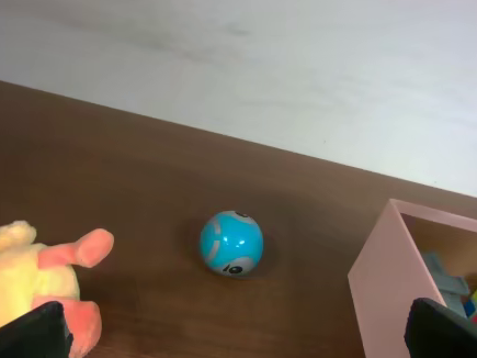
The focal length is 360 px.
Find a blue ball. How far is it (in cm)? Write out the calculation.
Pixel: (231, 234)
Edges: (231, 211), (231, 276)
Size in pixels = 276 - 211 = 65 px
True size ≈ 5.8 cm
Distance = focal length * true size / size in pixels = 360 * 5.8 / 65 = 32.1 cm
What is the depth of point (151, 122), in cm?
59.2
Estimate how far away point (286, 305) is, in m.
0.328
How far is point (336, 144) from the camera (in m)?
0.619
